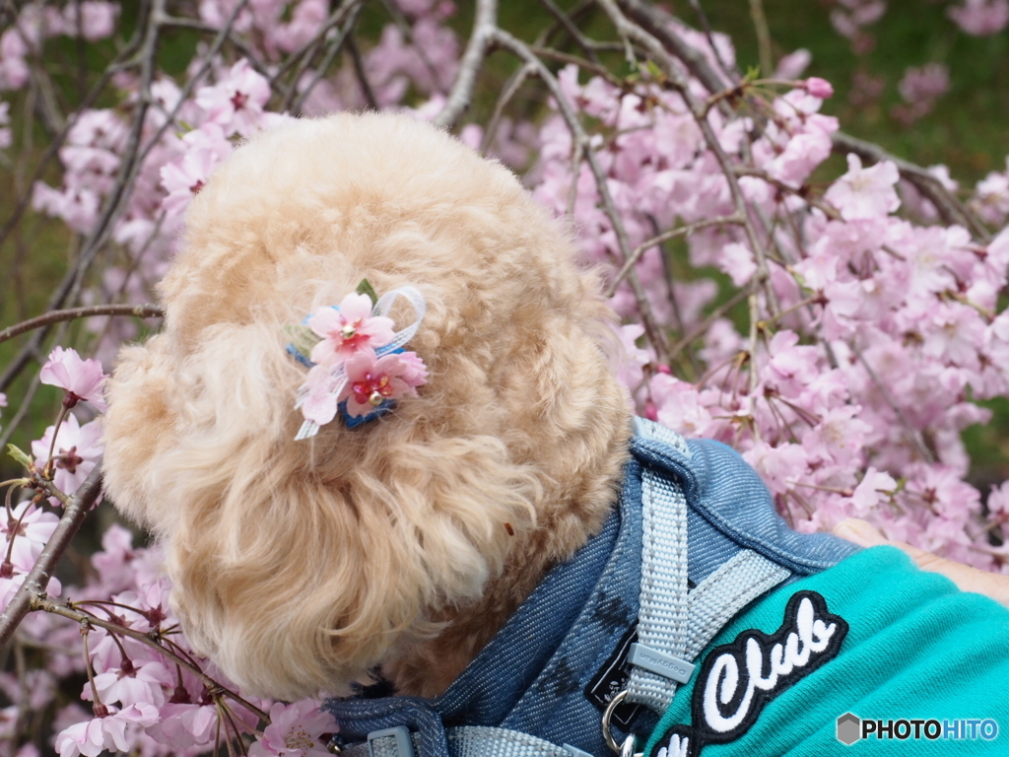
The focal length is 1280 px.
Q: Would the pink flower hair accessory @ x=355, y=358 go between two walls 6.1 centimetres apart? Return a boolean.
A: true
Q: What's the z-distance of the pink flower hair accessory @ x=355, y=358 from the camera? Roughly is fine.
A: about 0.29 metres
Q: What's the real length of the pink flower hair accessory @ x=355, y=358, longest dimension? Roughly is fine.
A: about 0.04 metres
